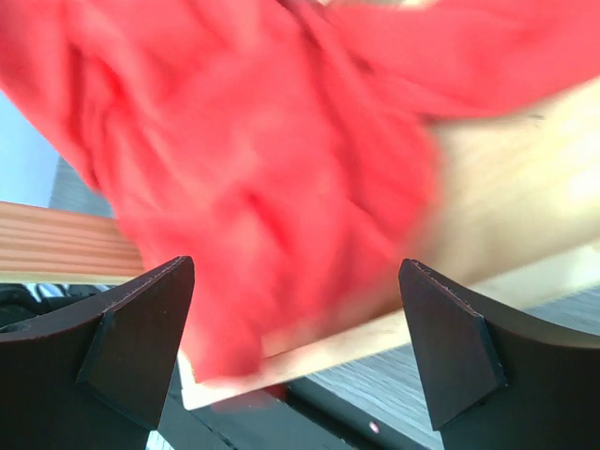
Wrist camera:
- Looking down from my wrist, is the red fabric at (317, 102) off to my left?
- Nope
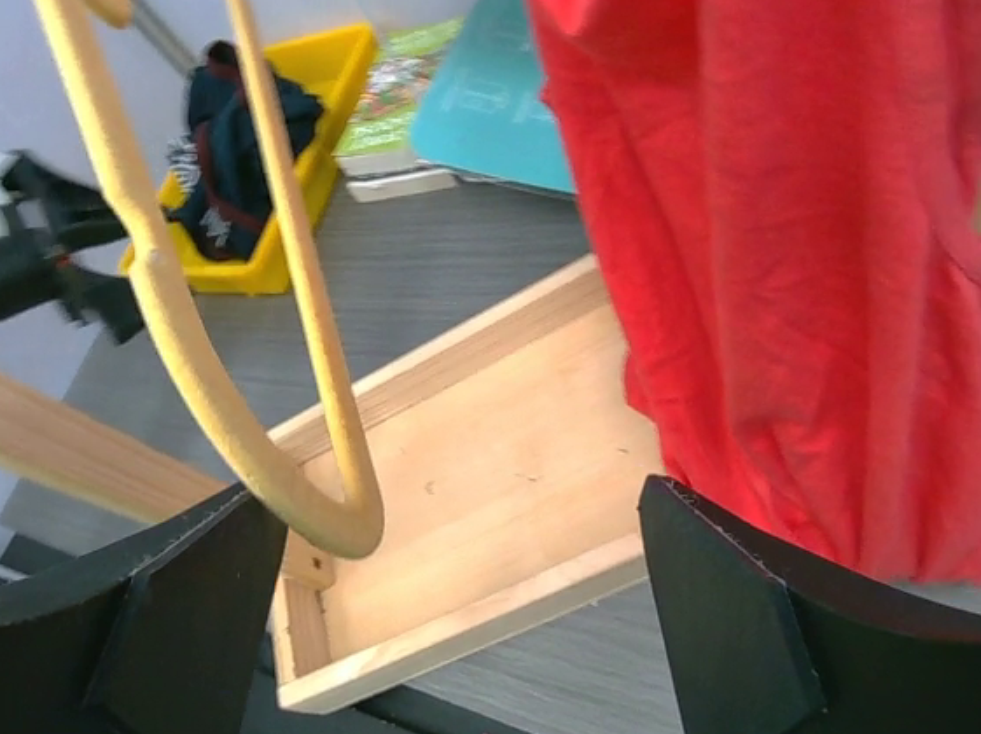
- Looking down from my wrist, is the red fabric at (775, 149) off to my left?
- Nope
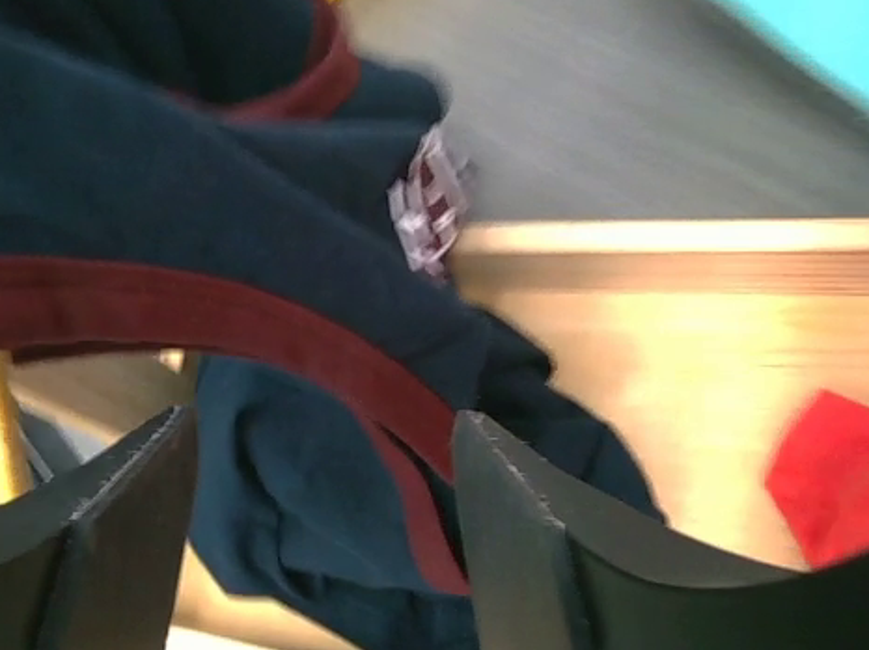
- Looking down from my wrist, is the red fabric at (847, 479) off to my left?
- Nope
